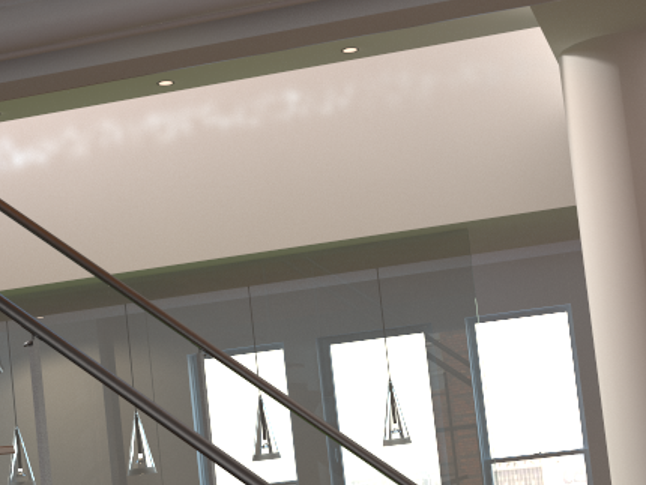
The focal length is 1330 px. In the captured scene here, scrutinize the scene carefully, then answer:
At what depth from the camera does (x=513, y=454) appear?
9063 millimetres

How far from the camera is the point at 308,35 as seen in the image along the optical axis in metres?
2.23

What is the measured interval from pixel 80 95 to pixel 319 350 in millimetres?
1214

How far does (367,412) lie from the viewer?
15.0 ft

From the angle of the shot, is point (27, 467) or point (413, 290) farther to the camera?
point (27, 467)

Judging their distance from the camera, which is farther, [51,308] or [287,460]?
[51,308]

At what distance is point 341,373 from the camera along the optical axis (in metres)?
4.60

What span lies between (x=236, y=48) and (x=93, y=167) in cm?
261

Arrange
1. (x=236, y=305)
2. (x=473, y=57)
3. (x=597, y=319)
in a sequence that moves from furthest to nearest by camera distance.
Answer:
(x=236, y=305) > (x=473, y=57) > (x=597, y=319)

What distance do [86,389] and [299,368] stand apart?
81cm

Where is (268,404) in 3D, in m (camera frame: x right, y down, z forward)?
(-0.19, 0.57, 4.66)

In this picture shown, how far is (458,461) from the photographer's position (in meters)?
4.45

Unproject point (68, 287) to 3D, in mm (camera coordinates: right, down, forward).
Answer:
(-922, 167, 4935)

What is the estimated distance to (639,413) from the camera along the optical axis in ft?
11.0

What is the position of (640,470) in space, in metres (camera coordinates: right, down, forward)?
(0.82, 0.59, 3.35)

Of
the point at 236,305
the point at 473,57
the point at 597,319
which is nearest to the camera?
the point at 597,319

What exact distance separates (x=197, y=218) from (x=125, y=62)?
2.39 meters

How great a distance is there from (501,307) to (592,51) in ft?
18.7

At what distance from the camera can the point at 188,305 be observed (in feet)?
15.7

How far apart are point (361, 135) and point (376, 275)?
0.48 meters

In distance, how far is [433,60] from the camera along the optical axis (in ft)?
14.7

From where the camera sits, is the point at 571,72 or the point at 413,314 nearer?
the point at 571,72

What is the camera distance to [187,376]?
15.6ft
